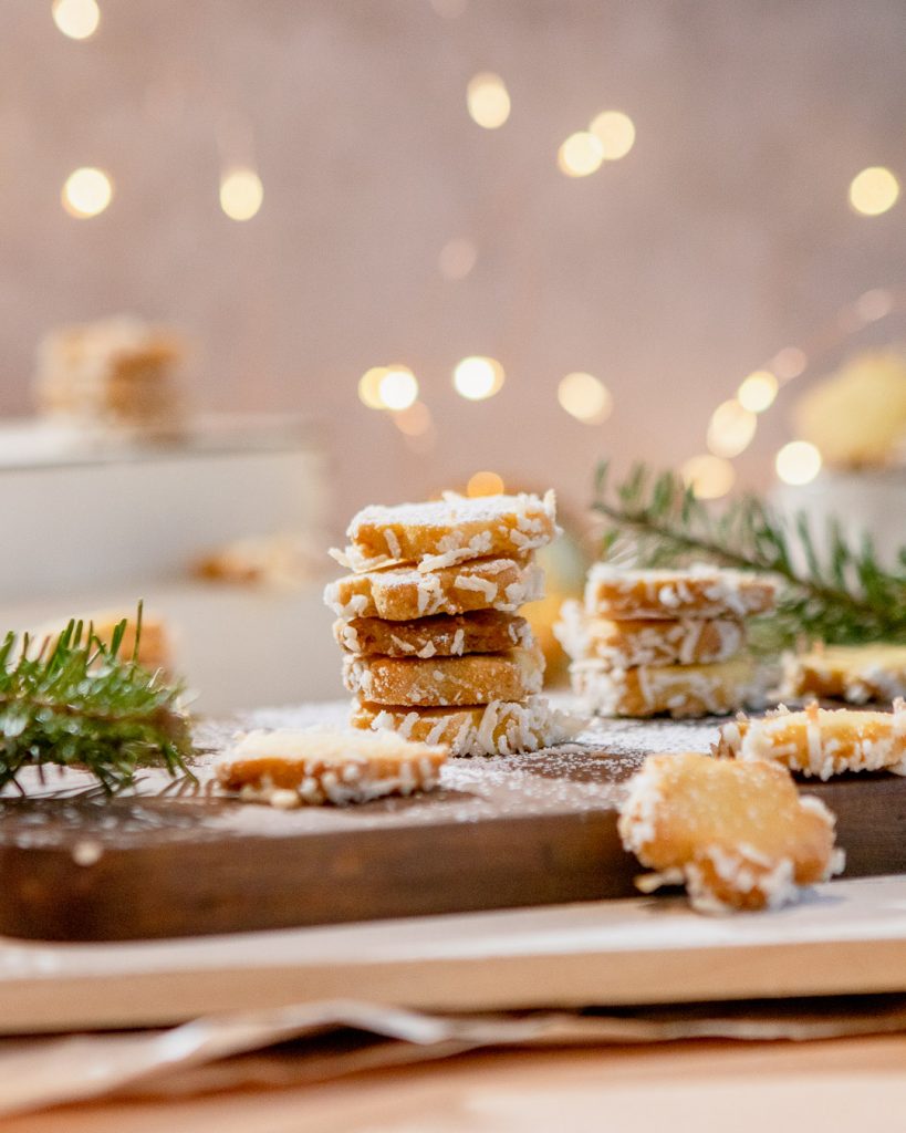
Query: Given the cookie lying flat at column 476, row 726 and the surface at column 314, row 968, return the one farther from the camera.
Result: The cookie lying flat at column 476, row 726 is deeper.
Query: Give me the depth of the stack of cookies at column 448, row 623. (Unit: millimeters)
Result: 497mm, roughly.
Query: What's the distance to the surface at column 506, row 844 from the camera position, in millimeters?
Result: 443mm from the camera.
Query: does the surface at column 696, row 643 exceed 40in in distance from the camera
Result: Nope
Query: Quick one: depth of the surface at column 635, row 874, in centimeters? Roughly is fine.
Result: Maybe 45cm.
